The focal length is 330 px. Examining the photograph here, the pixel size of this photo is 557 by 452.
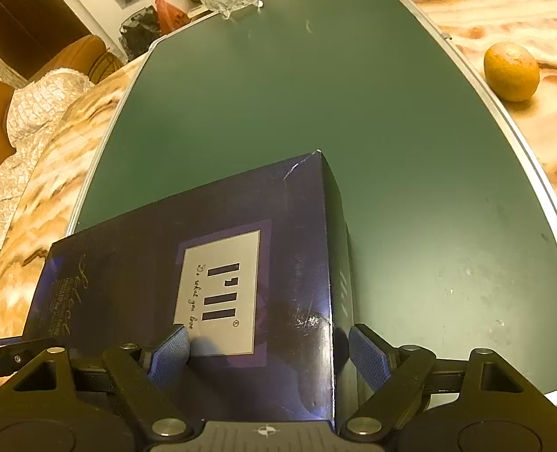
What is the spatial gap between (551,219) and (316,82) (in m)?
0.301

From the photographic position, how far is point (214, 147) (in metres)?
0.388

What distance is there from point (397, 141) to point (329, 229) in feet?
0.611

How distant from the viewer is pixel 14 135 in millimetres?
1258

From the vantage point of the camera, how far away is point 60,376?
62mm

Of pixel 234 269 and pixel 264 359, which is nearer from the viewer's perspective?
pixel 264 359

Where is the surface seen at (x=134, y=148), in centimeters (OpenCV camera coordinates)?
(-21.8, -12.2, 47.1)

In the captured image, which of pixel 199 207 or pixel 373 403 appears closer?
pixel 373 403

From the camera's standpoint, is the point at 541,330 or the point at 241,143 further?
the point at 241,143

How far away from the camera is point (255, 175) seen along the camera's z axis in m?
0.181

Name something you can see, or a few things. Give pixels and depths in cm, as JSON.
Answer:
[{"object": "mat", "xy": [404, 144], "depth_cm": 28.7}, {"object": "orange", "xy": [512, 71], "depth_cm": 24.2}, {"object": "box", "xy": [224, 282], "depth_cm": 15.1}]

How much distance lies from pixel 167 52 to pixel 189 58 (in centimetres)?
13.1

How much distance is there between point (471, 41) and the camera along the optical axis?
35.0 centimetres

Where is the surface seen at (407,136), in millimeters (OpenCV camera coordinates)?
(121, -86, 291)

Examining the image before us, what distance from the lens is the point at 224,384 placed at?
123 millimetres

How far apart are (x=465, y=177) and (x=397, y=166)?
6.2cm

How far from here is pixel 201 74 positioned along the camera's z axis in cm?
51.7

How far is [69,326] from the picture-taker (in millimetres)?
180
